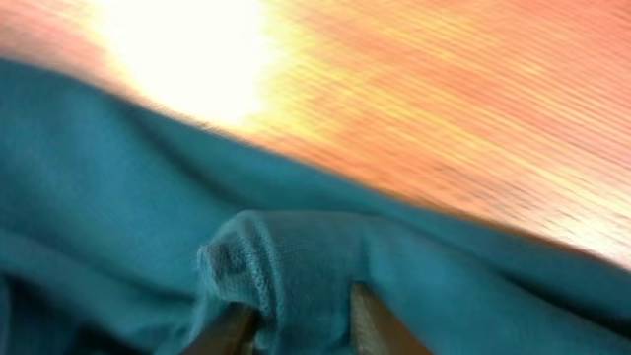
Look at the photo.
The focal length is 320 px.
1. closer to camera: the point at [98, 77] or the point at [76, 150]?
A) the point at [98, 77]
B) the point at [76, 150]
B) the point at [76, 150]
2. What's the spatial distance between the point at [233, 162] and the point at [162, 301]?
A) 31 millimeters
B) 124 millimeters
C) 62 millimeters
C) 62 millimeters
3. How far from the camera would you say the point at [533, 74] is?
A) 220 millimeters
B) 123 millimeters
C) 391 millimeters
B) 123 millimeters
